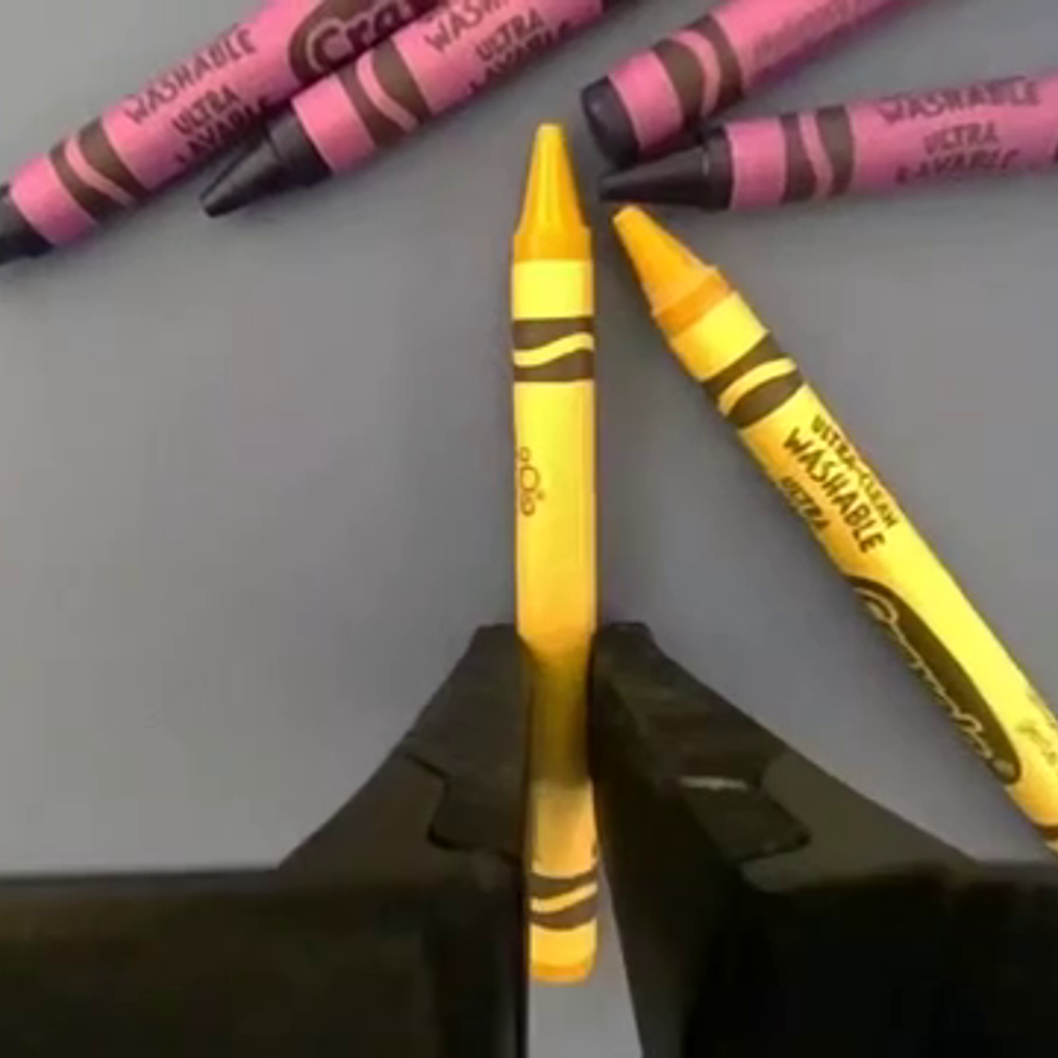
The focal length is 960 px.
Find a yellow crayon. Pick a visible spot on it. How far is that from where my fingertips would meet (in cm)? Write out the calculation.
Where the fingertips would meet: pixel (553, 688), depth ≈ 10.9 cm
Yellow crayon: pixel (551, 412), depth ≈ 9.4 cm
Ahead = object depth − fingertip depth = 9.4 − 10.9 = -1.5 cm
Right of the fingertips ≈ -0.2 cm
Down from the fingertips ≈ -2.9 cm
Distance = √(ahead² + right² + down²) = √((-1.5)² + (-0.2)² + (-2.9)²) = 3.3 cm
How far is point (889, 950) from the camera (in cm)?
4.6
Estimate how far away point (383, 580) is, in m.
0.103
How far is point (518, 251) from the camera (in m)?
0.092
